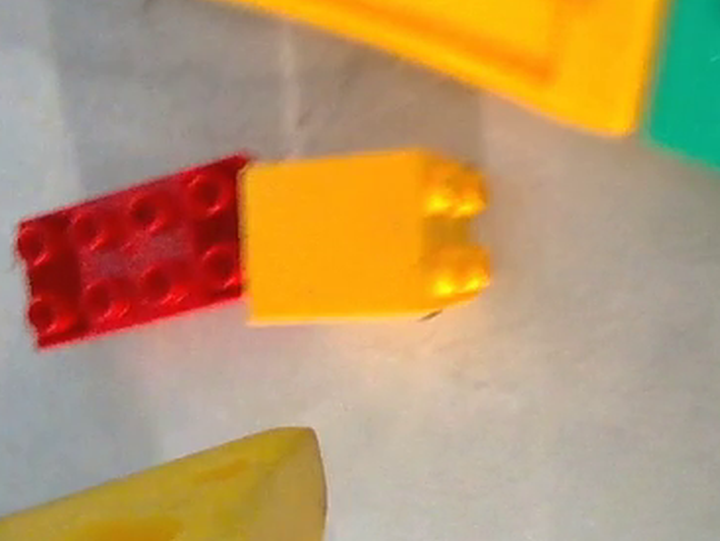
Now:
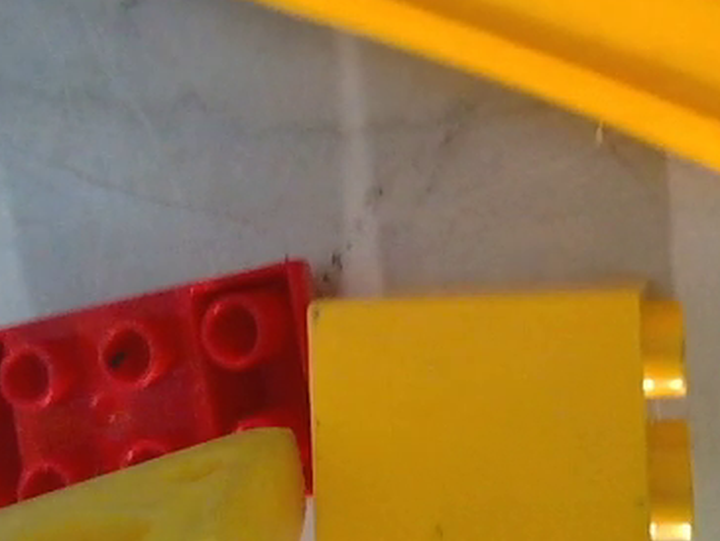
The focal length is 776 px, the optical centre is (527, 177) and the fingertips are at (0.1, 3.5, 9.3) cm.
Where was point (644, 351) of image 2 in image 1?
[424, 183]
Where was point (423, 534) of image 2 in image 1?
[302, 292]
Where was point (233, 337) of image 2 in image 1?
[204, 197]
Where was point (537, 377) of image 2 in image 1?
[363, 200]
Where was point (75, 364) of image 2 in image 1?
[113, 223]
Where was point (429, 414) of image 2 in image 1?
[305, 225]
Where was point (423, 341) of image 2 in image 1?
[301, 184]
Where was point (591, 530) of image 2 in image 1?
[390, 282]
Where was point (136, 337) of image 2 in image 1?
[148, 203]
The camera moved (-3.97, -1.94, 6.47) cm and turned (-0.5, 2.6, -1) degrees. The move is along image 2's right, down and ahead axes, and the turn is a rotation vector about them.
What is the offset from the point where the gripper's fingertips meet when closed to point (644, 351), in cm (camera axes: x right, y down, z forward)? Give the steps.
In image 1: (424, 183)
Lens distortion: small
With the camera's turn undone = (424, 183) rotated by (0.5, -2.6, 1) degrees = (388, 174)
Disparity in x = 388 - 644 = -256 px
Pixels from centre = 388 - 527 = -139 px
Depth = (focal length × move right - pixels from centre × move ahead) / disparity = (776 × (-3.97) - (-139) × 6.47) / (-256) = (-3080.72 - (-899.33)) / (-256) = -2181.39 / (-256) = 8.5 cm
Right of the camera = (x - centre x) × depth / focal length = (644 - 527) × 8.5 / 776 = 1.3 cm
Down from the camera = (y - centre y) × depth / focal length = (351 - 177) × 8.5 / 776 = 1.9 cm
From the fingertips = (right, down, depth) - fingertips = (1.3, 1.9, 8.5) - (0.1, 3.5, 9.3) = (1.2, -1.6, -0.8) cm
Would closing now pinch that exact spot? maybe
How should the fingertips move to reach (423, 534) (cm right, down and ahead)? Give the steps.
In image 1: (302, 292)
Lens distortion: small
With the camera's turn undone = (302, 292) rotated by (0.5, -2.6, 1) degrees = (262, 282)
Disparity in y = 282 - 534 = -252 px
Pixels from centre = 282 - 177 = 105 px
Depth = (focal length × move down - pixels from centre × move ahead) / disparity = (776 × (-1.94) - 105 × 6.47) / (-252) = (-1505.44 - 679.35) / (-252) = -2184.79 / (-252) = 8.7 cm
Right of the camera = (x - centre x) × depth / focal length = (423 - 527) × 8.7 / 776 = -1.2 cm
Down from the camera = (y - centre y) × depth / focal length = (534 - 177) × 8.7 / 776 = 4.0 cm
From the fingertips = (right, down, depth) - fingertips = (-1.2, 4.0, 8.7) - (0.1, 3.5, 9.3) = (-1.3, 0.5, -0.6) cm
Would closing now pinch that exact spot? yes
